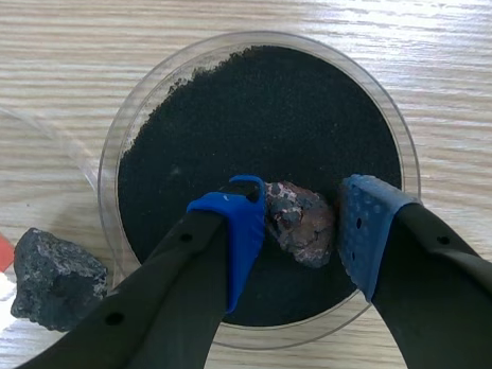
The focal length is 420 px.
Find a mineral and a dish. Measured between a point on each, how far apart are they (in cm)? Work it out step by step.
Mineral: at (301, 227), depth ≈ 14.5 cm
Dish: at (109, 163), depth ≈ 13.2 cm
Gap across the image ≈ 6.5 cm
Depth gap = 14.5 - 13.2 = 1.3 cm
Straight-line distance = √(gap across the image² + depth gap²) = √(6.5² + 1.3²) = 6.6 cm
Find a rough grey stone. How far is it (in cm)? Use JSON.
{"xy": [56, 278], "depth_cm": 11.8}
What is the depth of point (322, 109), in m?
0.129
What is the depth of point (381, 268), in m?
0.125
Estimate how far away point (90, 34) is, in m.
0.129
